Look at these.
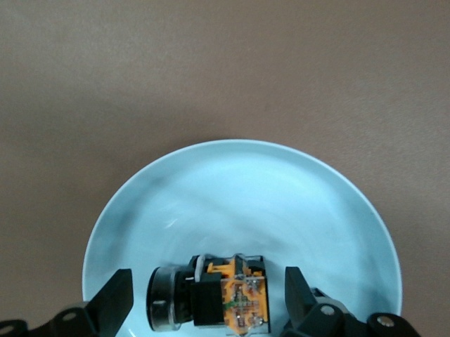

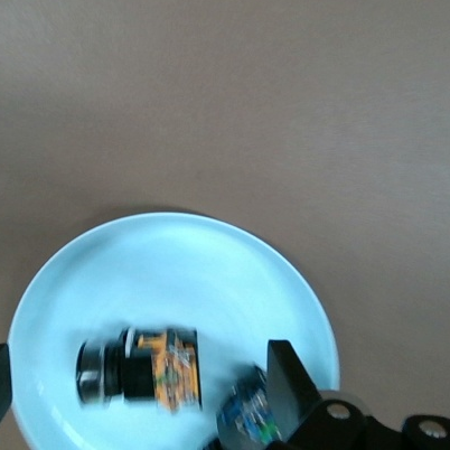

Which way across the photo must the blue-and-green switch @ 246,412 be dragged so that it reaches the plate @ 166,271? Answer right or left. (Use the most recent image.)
Left

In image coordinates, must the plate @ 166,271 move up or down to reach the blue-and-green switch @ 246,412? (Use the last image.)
Down

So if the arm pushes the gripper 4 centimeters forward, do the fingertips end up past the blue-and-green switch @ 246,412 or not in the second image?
Nope

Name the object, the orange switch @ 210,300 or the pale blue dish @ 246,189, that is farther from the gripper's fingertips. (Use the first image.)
The pale blue dish

